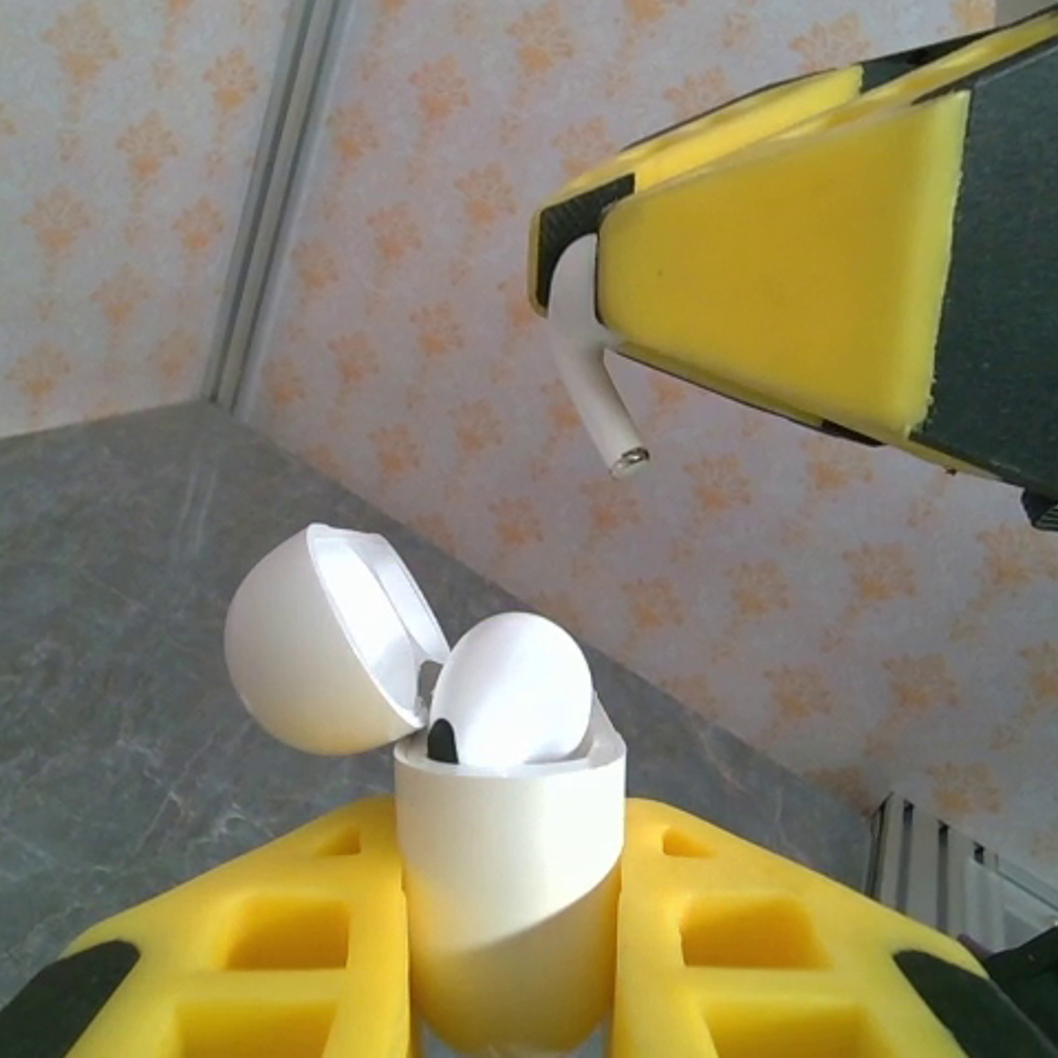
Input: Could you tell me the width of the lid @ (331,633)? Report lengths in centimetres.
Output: 2.1
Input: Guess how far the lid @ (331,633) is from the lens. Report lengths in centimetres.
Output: 7.2
